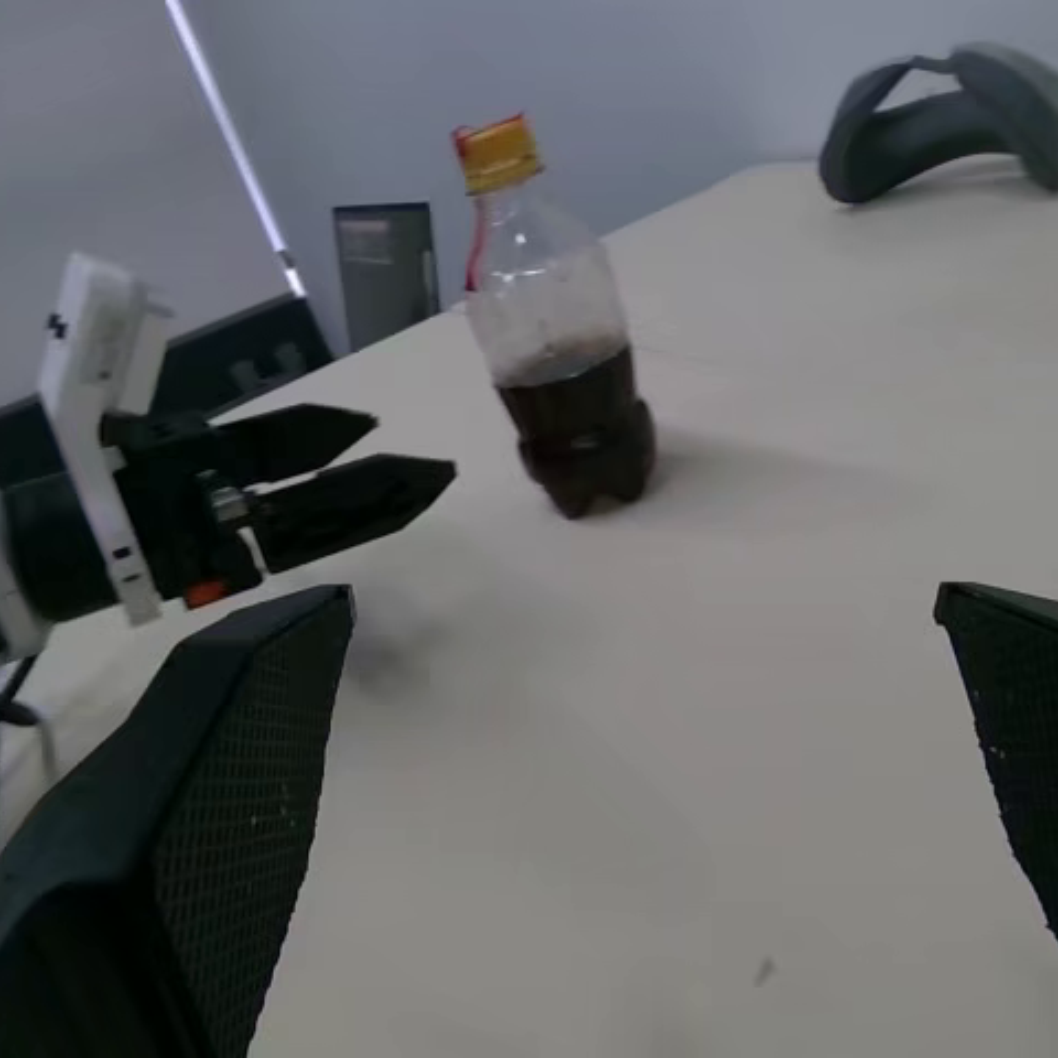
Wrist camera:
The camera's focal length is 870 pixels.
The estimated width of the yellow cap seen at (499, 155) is 3.0 cm.
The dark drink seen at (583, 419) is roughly 6.0 cm across.
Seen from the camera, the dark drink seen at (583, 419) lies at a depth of 36.6 cm.
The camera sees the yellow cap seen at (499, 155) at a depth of 33.6 cm.
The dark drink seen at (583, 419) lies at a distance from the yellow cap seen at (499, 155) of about 10.9 cm.
